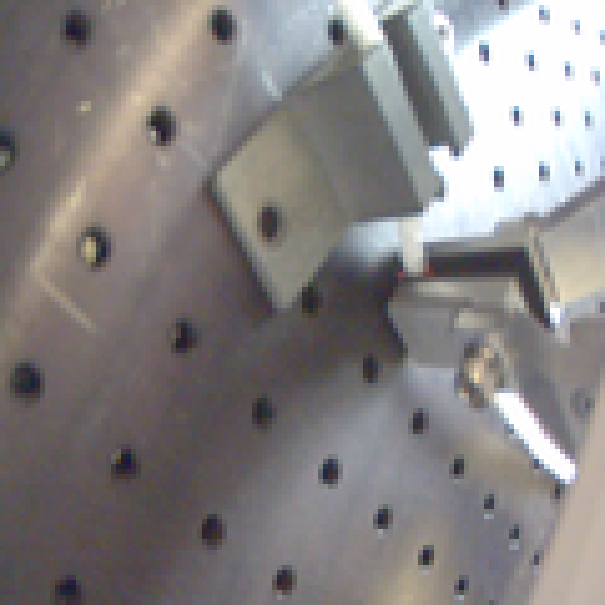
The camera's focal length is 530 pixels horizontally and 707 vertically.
Need depth of point (531, 526) from the camera. Tell me briefly.
Close to 0.201 m.

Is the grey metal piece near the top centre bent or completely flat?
Bent at an angle

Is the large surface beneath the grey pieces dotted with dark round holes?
Yes, the surface is dotted with dark round holes.

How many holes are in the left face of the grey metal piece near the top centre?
There is one hole in that face.

Guess how far the spot seen at (330, 153) is from the lens. Tell me briefly.
0.126 m from the camera.

Which sits further from the lens, point (395, 335) or point (189, 305)? Tell me briefly.
Point (395, 335).

From where this photo was taken, how far away is point (521, 521)? Tell me briefly.
About 0.195 m from the camera.

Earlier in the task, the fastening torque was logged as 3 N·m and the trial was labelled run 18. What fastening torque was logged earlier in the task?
The logged fastening torque was 3 N·m.

